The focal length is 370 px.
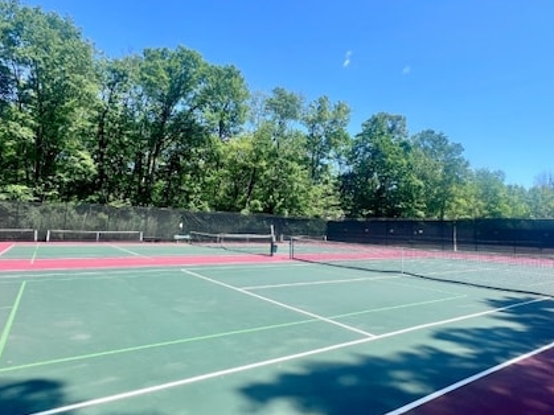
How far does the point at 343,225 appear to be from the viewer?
35965 millimetres

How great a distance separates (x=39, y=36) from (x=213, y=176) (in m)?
18.6

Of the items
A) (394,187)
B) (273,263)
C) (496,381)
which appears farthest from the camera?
(394,187)

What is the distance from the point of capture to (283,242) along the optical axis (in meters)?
31.8

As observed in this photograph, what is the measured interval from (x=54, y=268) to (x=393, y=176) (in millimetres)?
42120

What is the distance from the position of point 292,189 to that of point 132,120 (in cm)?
1742

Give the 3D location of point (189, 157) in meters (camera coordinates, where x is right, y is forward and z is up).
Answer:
(-8.78, 37.30, 5.04)

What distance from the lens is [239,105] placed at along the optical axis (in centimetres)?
3893

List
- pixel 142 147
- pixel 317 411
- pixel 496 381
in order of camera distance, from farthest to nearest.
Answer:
pixel 142 147
pixel 496 381
pixel 317 411

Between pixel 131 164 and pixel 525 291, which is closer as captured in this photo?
pixel 525 291

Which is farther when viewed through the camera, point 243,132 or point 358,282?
point 243,132

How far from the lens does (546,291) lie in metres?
11.4

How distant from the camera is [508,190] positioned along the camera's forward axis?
74.0 m

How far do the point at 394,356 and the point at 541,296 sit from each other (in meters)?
7.48

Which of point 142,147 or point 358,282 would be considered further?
point 142,147

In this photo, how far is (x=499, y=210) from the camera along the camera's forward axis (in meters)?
59.7

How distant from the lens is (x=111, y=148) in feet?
113

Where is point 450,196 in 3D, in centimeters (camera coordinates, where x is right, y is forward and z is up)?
(2278, 4915, 157)

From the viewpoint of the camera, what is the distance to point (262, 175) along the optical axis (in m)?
38.8

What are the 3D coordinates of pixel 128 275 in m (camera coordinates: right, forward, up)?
(-4.76, 12.06, -2.17)

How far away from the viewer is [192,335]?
605 centimetres

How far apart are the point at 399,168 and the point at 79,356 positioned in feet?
154

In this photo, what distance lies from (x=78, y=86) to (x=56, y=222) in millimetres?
11895
